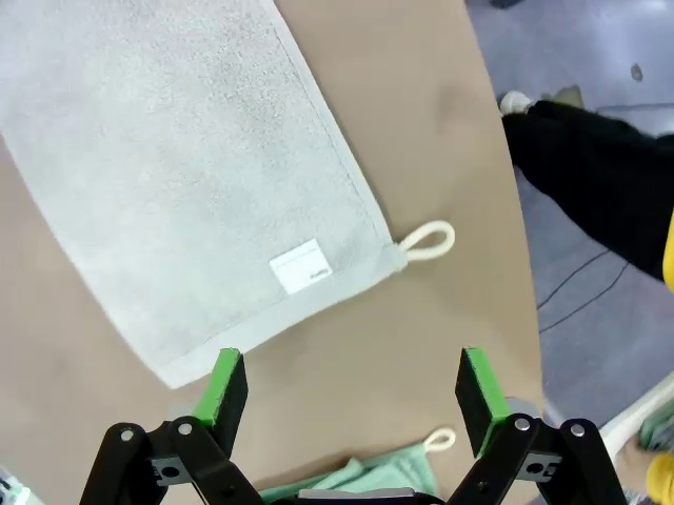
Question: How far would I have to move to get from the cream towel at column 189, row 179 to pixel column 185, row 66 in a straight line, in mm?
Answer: 65 millimeters

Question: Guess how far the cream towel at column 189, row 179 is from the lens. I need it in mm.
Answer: 206 millimeters

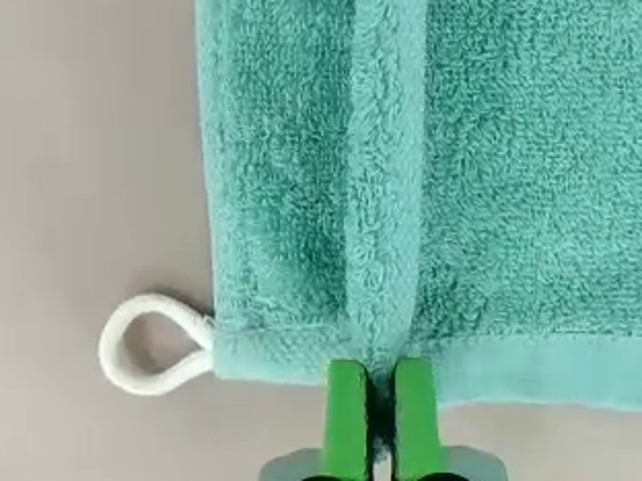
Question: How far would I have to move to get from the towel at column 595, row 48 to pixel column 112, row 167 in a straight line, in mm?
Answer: 112 millimeters

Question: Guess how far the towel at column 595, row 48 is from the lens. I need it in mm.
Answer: 146 millimeters

